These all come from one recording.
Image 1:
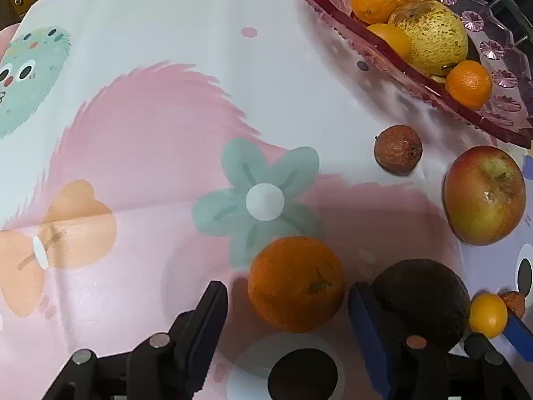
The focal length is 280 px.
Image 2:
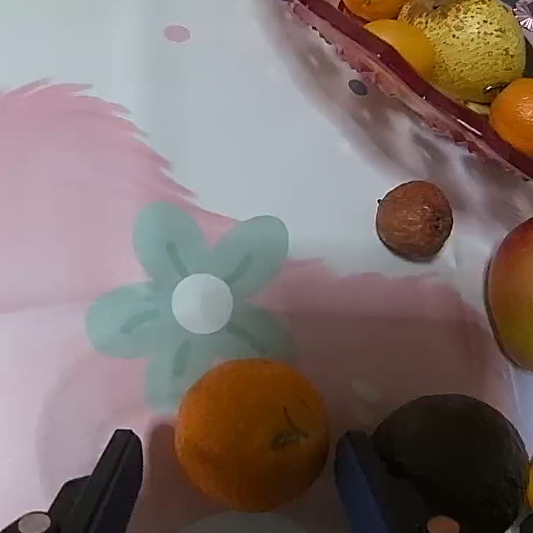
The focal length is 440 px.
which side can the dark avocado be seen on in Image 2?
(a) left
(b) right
b
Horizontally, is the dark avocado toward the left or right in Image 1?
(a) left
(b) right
b
